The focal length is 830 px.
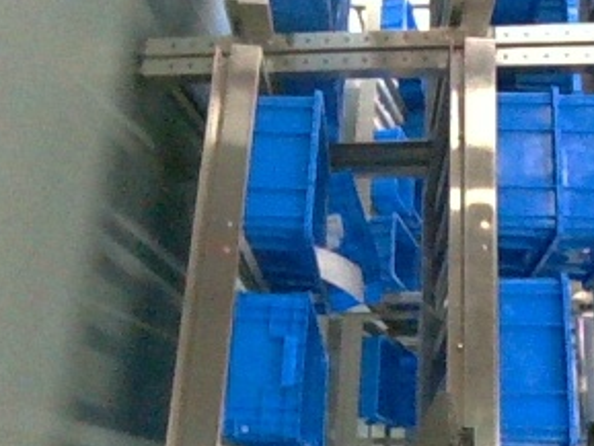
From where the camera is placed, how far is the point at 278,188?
185.0cm

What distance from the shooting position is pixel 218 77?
193.9 centimetres

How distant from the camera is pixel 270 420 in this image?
174.0 centimetres

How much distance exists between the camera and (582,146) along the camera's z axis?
1730mm
